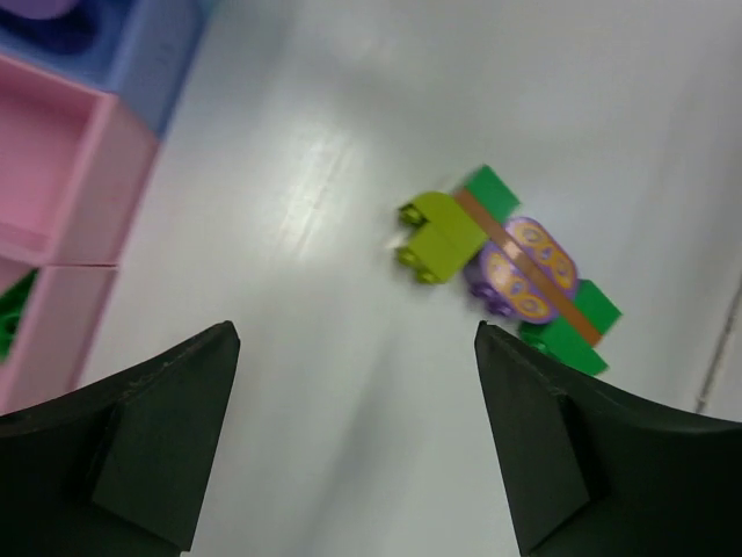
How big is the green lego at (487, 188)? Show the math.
Real size ≈ 3.2 cm
Edge pixels: (473, 173), (510, 213)
Size in pixels = √((510 - 473)² + (213 - 173)²) = 54 px
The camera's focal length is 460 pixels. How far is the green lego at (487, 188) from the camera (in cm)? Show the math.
Depth = focal length · real size / size in pixels = 460 · 3.2 / 54 = 27.3 cm
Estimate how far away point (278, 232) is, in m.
0.269
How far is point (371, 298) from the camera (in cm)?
27.9
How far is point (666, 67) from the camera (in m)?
0.315
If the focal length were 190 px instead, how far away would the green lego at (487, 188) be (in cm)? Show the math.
Depth = focal length · real size / size in pixels = 190 · 3.2 / 54 = 11.3 cm
